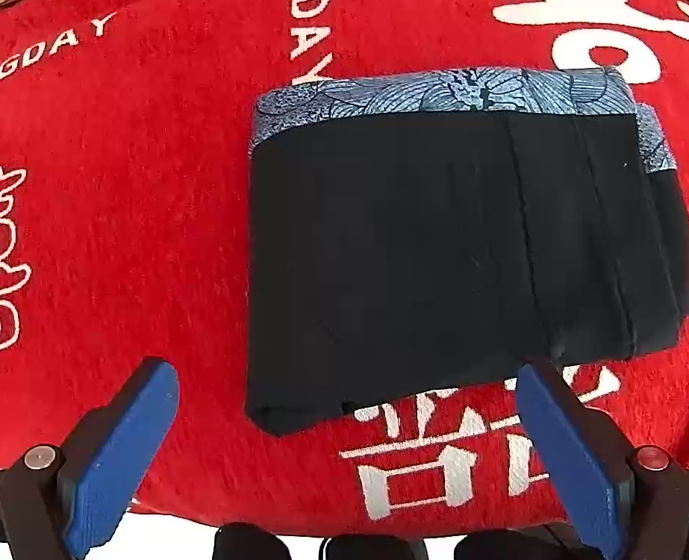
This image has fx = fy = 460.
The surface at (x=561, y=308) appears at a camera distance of 242 mm.
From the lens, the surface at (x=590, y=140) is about 253 mm away.
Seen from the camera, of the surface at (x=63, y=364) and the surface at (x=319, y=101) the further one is the surface at (x=63, y=364).
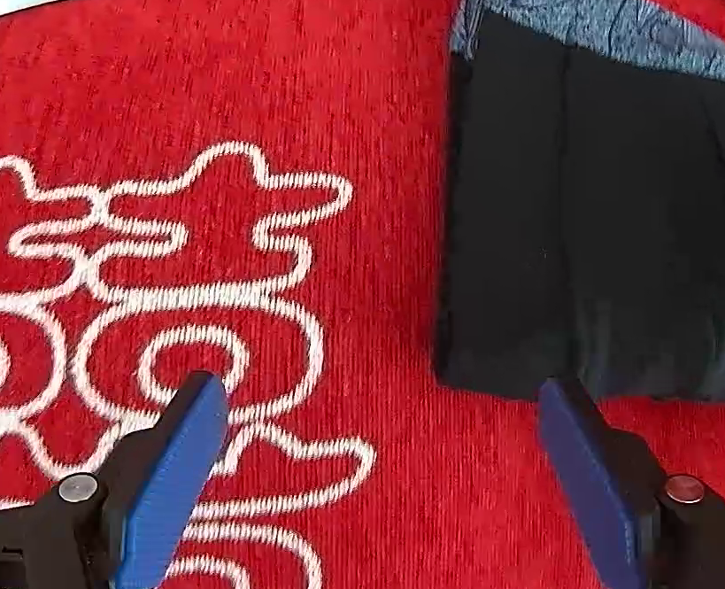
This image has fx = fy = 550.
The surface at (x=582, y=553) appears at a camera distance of 187 mm.
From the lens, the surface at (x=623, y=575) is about 70 mm away.
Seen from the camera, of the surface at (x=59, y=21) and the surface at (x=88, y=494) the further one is the surface at (x=59, y=21).
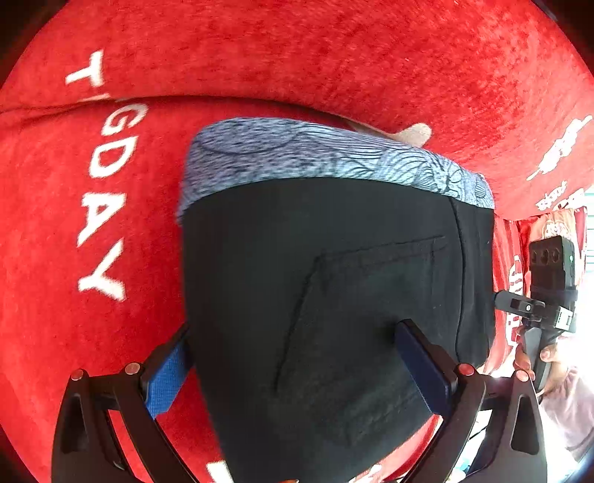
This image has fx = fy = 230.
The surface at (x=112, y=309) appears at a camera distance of 97 mm.
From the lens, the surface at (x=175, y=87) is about 99 mm away.
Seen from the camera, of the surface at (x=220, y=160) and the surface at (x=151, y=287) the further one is the surface at (x=151, y=287).
